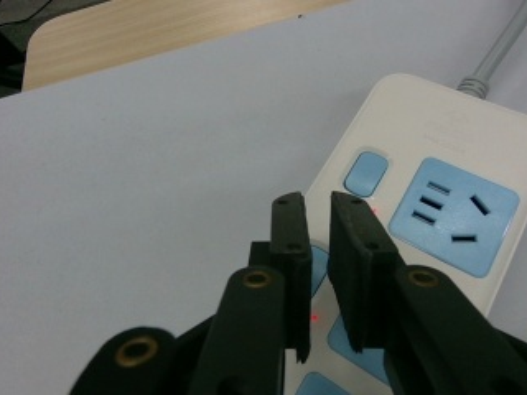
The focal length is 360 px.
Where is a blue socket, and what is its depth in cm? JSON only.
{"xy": [452, 213], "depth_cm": 12.0}
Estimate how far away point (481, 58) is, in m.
0.181
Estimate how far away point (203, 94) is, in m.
0.197
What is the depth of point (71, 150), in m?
0.193
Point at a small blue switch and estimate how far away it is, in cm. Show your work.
Position in the image: (368, 173)
Opposite edges: (353, 166), (379, 181)
Size in pixels = sqrt((379 - 353)^2 + (181 - 166)^2) = 30 px
Real size: about 1.1 cm
Distance from the camera = focal length * real size / size in pixels = 360 * 1.1 / 30 = 13.2 cm
